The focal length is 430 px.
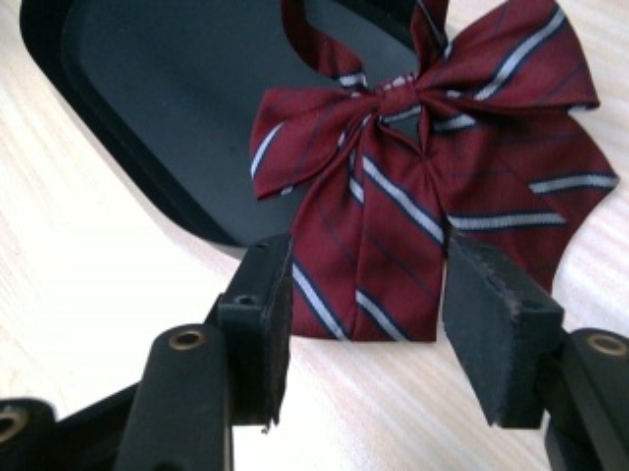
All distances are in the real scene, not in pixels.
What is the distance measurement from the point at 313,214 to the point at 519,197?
0.255 feet

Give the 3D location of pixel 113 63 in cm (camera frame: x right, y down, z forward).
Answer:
(-12.8, -10.9, 27.4)

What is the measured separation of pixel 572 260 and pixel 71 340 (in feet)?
0.77

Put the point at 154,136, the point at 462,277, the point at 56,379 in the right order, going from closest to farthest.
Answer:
the point at 462,277, the point at 56,379, the point at 154,136

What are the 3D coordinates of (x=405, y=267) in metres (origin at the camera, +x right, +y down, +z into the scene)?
(0.034, 0.012, 0.159)

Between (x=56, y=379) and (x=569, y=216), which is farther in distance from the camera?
(x=56, y=379)

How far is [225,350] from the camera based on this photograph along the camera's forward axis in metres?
0.07

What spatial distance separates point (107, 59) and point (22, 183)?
0.09m

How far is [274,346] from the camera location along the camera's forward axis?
3.02 inches

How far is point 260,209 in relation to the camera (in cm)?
20.9

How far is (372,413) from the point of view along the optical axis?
167 millimetres

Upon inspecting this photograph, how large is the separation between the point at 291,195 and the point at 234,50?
0.10 metres

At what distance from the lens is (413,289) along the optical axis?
6.29 inches

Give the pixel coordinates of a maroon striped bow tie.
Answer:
[423, 165]

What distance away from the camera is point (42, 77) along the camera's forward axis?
294 mm

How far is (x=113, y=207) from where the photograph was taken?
0.782ft

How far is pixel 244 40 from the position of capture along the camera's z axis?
0.25 m

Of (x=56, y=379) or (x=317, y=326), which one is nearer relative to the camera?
(x=317, y=326)
